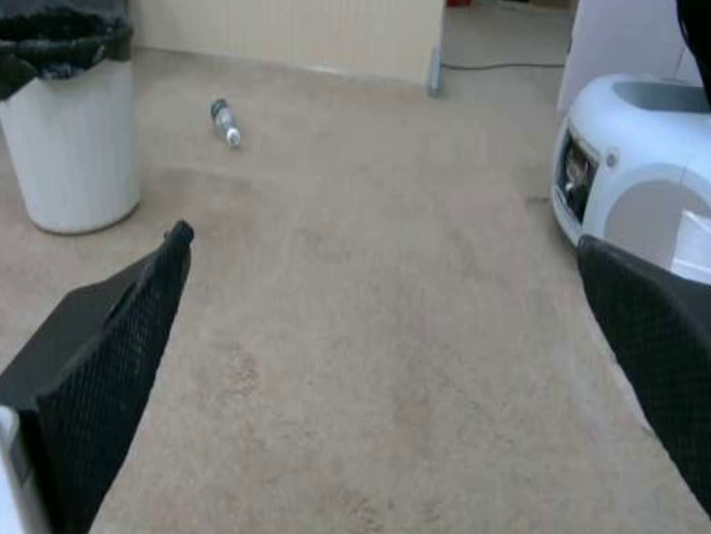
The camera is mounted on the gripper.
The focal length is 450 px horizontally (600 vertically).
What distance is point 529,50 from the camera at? 95.3 inches
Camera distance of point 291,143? 47.9 inches
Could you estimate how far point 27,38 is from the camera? 32.6 inches
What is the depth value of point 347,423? 22.6 inches
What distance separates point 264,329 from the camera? 27.0 inches
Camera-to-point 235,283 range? 29.9 inches
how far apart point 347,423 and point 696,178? 22.6 inches
